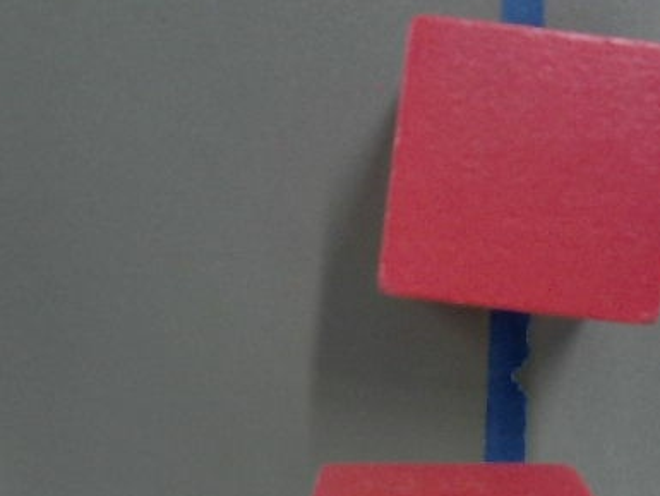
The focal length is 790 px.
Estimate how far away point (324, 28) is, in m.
0.187
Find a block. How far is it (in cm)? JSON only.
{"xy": [539, 153], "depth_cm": 14.0}
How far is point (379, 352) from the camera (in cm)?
19.4
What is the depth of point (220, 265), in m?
0.194
